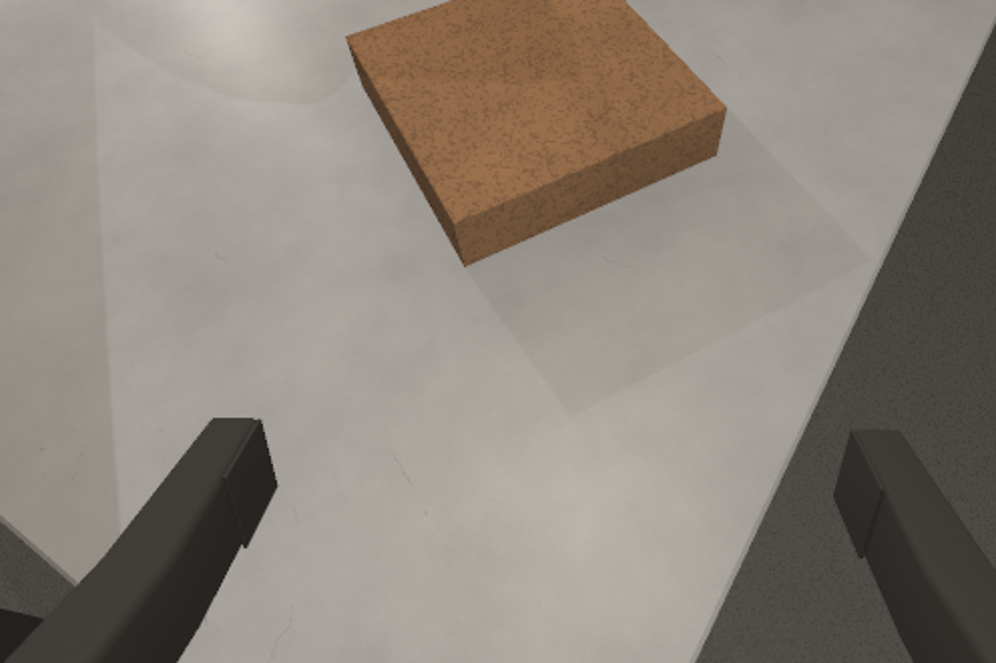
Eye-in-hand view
1. How far ahead of the fingertips is the box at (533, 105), measured along the gripper's pointing direction?
26.5 cm
2. Can you tell me the distance from the gripper's fingers to the point at (866, 213)?
29.4 cm
3. Guess how far the point at (376, 89) is from the lens.
37.3 cm
4. How much lateral travel brings the tool tip in line with the point at (376, 89)?
Left 10.1 cm
